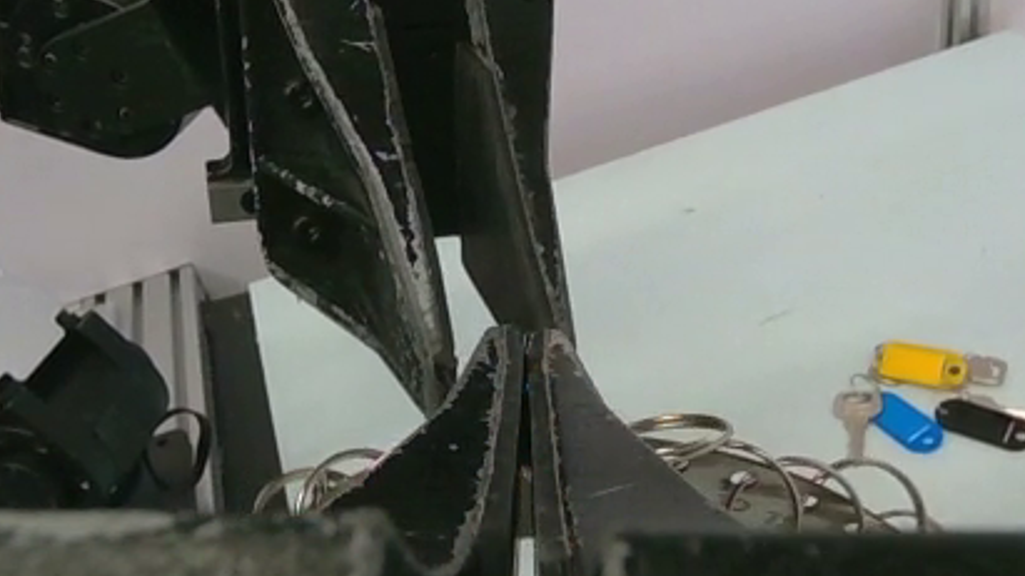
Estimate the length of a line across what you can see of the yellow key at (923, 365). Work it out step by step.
True span ≈ 4.8 cm
Edges: (876, 358), (967, 373)
Span in the image = sqrt((967 - 876)^2 + (373 - 358)^2) = 92 px
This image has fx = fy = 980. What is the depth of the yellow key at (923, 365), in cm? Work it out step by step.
Distance from the camera = focal length * true span / span in the image = 980 * 4.8 / 92 = 51.1 cm
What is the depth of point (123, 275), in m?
0.778
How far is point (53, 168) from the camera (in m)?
0.720
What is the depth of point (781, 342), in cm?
58.7
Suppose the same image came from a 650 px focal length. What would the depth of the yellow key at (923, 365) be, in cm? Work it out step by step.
Distance from the camera = focal length * true span / span in the image = 650 * 4.8 / 92 = 33.9 cm
